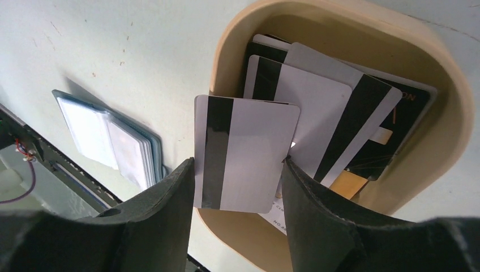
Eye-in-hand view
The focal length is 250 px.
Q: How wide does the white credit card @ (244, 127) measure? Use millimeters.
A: 51 millimeters
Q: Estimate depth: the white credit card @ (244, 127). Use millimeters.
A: 131 millimeters
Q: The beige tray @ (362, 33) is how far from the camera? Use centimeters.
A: 11.2 centimeters
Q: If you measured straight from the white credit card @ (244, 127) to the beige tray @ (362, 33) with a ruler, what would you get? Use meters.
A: 0.072 meters
